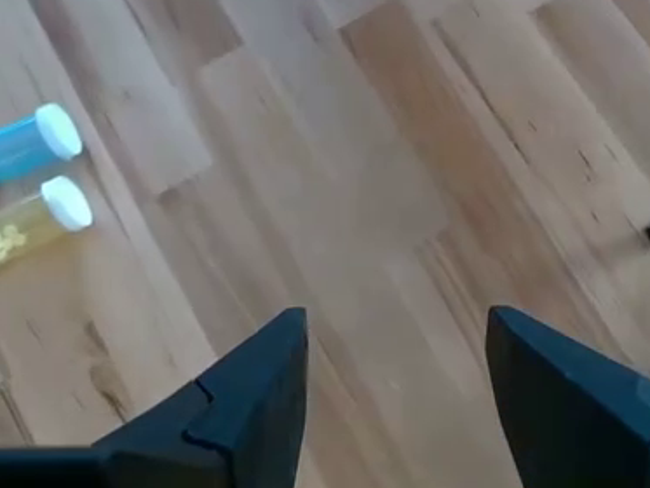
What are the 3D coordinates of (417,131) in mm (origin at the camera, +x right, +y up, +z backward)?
(47, 57, -283)

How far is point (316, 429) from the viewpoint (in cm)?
26.2

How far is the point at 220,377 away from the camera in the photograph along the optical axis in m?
0.076

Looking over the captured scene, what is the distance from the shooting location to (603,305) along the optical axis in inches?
10.36

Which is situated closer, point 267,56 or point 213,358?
point 213,358

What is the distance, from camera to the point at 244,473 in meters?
0.064

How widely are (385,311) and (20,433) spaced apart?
0.179 meters

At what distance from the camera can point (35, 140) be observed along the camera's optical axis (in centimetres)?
27.3

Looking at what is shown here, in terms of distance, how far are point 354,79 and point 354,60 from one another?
11 millimetres

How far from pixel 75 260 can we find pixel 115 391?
66 millimetres

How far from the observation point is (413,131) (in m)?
0.283

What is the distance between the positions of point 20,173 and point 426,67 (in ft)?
0.687

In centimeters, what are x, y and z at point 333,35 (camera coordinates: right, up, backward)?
(0.5, 11.0, -29.4)

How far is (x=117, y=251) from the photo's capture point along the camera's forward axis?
281mm

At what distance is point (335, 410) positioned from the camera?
0.861 feet

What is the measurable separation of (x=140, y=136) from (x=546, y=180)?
0.676ft

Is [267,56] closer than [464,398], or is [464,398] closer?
[464,398]

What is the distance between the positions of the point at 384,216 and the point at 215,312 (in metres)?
0.094

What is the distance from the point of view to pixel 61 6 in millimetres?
306

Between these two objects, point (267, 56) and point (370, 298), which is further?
point (267, 56)

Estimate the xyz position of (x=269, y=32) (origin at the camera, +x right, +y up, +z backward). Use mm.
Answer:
(-29, 112, -296)
